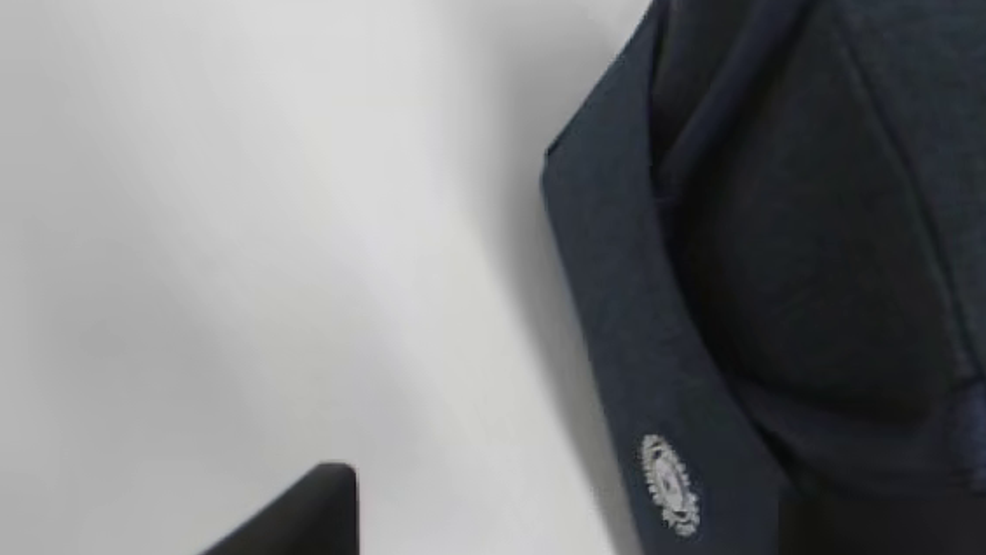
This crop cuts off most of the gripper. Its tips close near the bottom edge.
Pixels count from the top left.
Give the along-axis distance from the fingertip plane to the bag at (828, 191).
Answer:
10.4 cm
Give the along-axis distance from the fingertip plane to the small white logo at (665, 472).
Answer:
14.8 cm
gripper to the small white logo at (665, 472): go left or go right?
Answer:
right
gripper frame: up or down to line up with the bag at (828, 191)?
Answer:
up
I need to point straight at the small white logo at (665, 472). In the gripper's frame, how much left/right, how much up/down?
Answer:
right by 3.4 cm and down by 9.0 cm
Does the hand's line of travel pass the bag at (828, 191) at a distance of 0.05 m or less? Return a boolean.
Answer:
false
